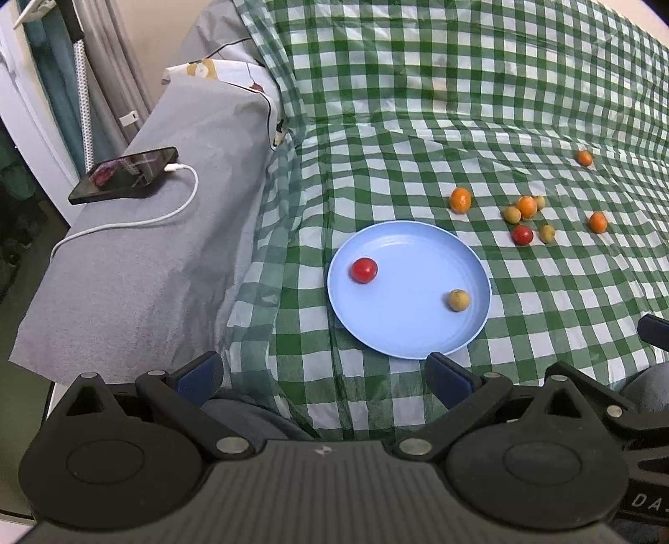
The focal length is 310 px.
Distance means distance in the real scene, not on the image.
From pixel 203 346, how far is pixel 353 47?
0.616 meters

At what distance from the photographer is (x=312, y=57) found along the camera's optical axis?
0.526m

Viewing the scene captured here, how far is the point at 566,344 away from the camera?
0.298 metres

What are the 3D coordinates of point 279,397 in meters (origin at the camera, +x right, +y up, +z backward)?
(-0.044, -0.113, -0.280)

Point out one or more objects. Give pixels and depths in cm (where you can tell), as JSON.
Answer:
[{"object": "yellowish round fruit", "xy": [459, 300], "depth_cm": 33.5}, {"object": "green-and-white checked cloth", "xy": [543, 314], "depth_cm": 32.7}, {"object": "white cable", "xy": [141, 222]}, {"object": "black phone", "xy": [125, 175], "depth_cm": 28.5}, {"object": "small red tomato-like fruit", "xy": [364, 270], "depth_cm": 36.7}, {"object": "round light-blue plastic plate", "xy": [418, 334], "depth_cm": 33.2}]

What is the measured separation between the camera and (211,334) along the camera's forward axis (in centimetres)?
31.7

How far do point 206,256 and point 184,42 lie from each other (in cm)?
54.3

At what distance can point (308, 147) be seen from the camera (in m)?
0.571

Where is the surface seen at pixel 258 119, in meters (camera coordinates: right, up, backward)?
(-0.117, 0.278, -0.483)

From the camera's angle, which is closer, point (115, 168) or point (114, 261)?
point (114, 261)

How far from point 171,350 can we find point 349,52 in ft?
2.056

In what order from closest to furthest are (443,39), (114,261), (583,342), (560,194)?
1. (114,261)
2. (583,342)
3. (560,194)
4. (443,39)

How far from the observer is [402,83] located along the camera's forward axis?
564mm

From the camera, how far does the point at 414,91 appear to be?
1.884 ft

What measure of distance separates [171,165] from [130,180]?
0.050 m

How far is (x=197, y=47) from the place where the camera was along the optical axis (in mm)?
488

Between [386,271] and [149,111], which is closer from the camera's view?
[386,271]

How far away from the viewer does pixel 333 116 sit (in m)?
0.615
